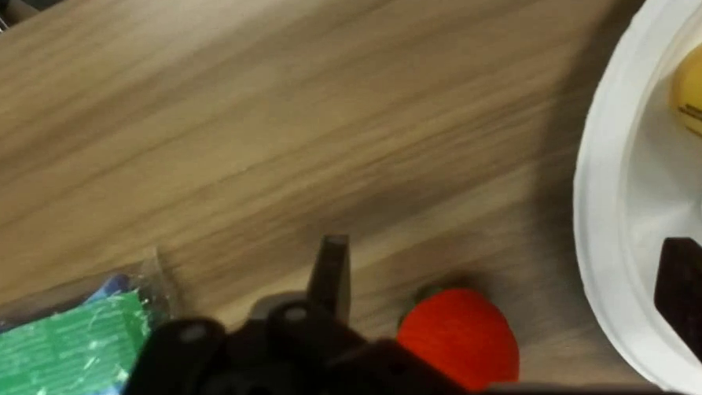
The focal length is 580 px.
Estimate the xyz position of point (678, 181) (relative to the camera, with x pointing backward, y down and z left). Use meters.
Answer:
(-0.210, -0.006, -0.124)

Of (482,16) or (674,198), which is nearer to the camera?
(482,16)

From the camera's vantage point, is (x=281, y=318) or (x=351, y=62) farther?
(x=351, y=62)

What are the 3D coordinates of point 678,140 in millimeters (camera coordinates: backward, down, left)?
(-204, -21, -121)

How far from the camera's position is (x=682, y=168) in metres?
0.208

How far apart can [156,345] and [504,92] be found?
143mm

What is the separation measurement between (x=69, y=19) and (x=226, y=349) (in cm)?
13.5

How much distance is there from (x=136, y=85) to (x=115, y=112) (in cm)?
1.2

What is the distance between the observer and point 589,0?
18.6 centimetres

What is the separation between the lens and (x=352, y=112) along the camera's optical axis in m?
0.203

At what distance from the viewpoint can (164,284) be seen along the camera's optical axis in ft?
0.747

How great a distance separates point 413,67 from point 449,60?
0.012 meters

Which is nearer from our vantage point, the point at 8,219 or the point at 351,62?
the point at 351,62

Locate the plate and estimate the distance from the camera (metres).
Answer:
[600,206], 0.194 metres

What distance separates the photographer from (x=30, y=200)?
0.216 m

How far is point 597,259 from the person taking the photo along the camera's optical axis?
8.00 inches

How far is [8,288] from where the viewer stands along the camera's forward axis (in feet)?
0.755

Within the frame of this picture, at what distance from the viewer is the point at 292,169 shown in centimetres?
21.1
